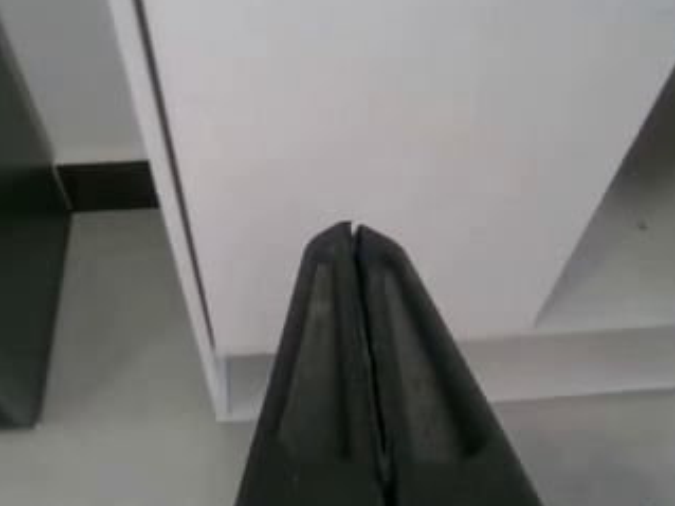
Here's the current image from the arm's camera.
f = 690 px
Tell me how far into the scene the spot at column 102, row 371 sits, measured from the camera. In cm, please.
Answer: 64.9
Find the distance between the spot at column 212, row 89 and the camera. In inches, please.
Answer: 12.6
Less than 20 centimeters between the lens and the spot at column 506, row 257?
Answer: no
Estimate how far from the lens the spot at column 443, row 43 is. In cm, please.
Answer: 31.4
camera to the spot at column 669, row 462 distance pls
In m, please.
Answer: 0.630
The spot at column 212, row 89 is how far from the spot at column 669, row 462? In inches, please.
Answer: 21.3
